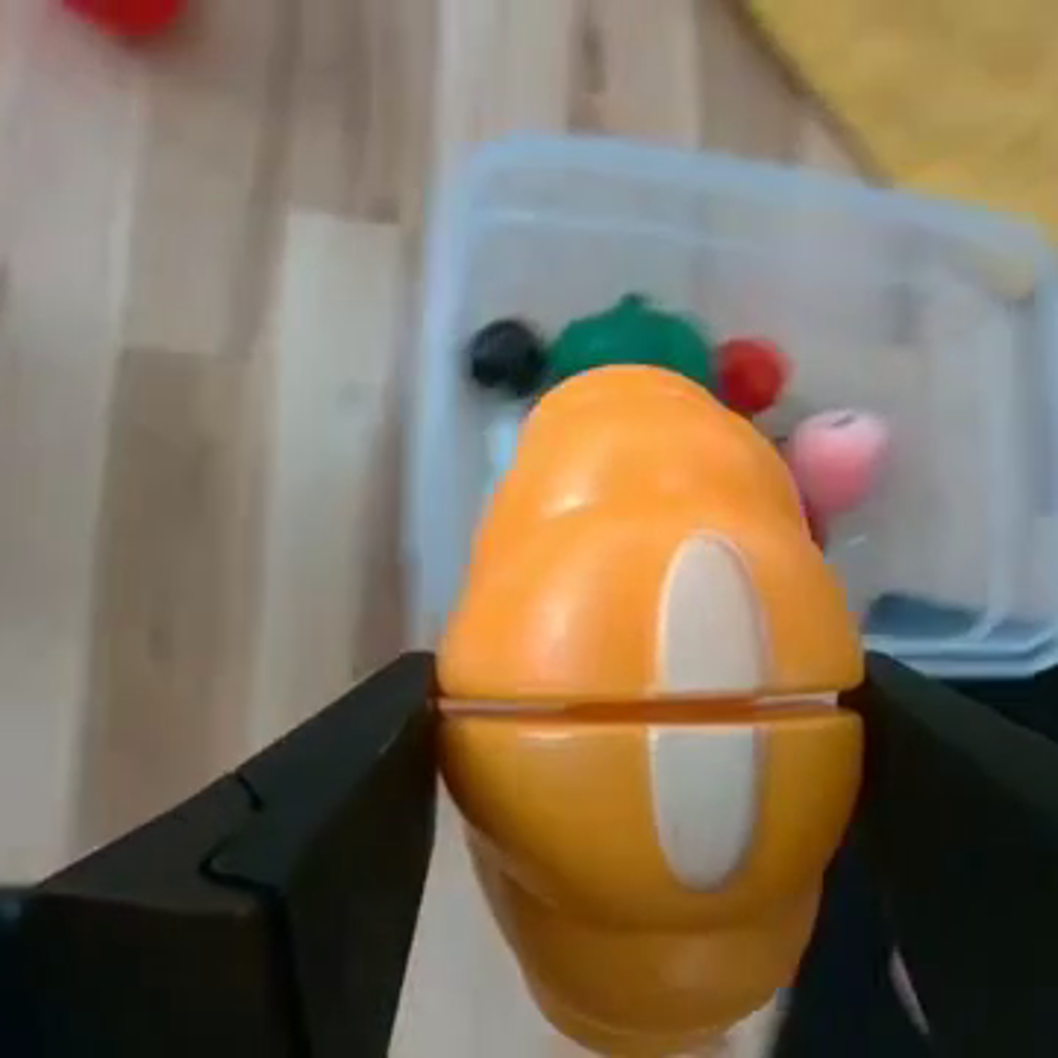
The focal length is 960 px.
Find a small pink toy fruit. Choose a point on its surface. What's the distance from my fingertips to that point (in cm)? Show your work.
Where the fingertips would meet: pixel (658, 704), depth: about 11.0 cm
Small pink toy fruit: pixel (836, 445), depth: about 29.1 cm
Ahead = object depth - fingertip depth = 29.1 - 11.0 = 18.1 cm
Right of the fingertips: about 7.1 cm
Down from the fingertips: about -4.7 cm
Distance = sqrt(ahead^2 + right^2 + down^2) = sqrt(18.1^2 + 7.1^2 + (-4.7)^2) = 20.0 cm
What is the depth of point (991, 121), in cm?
35.2
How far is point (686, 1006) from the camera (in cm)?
9.1
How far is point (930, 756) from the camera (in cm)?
8.4
